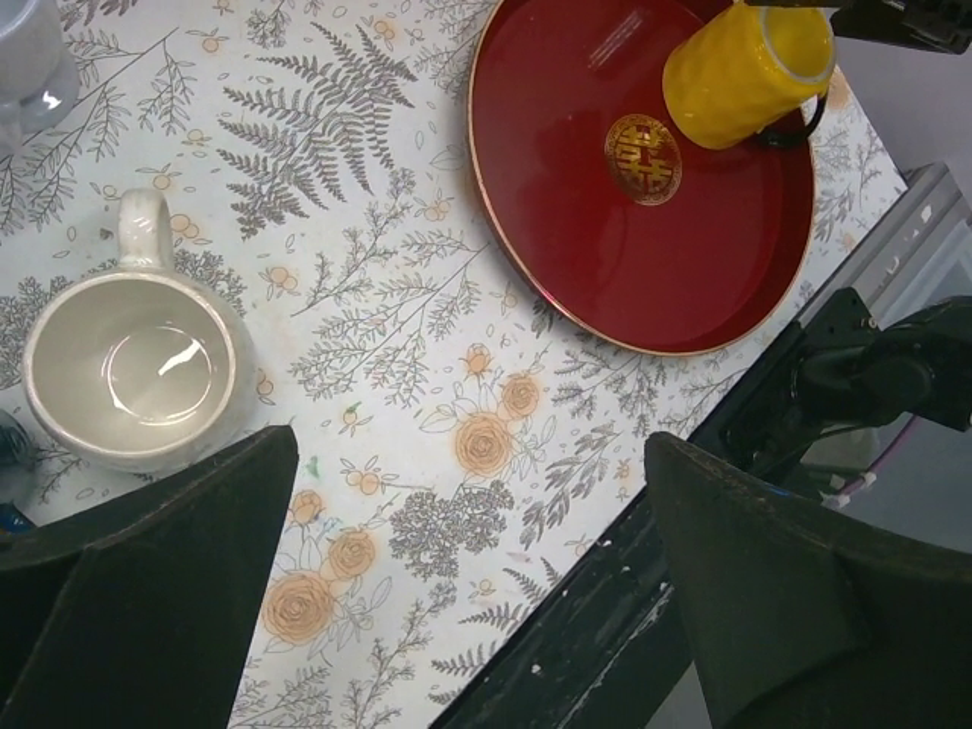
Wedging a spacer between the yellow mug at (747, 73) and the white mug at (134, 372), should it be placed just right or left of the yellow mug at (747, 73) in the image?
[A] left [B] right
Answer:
A
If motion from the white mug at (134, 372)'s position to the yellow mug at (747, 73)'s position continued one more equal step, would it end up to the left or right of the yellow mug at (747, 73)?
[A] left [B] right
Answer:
B
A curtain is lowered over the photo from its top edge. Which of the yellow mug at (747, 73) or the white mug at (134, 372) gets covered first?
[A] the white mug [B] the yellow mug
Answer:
B
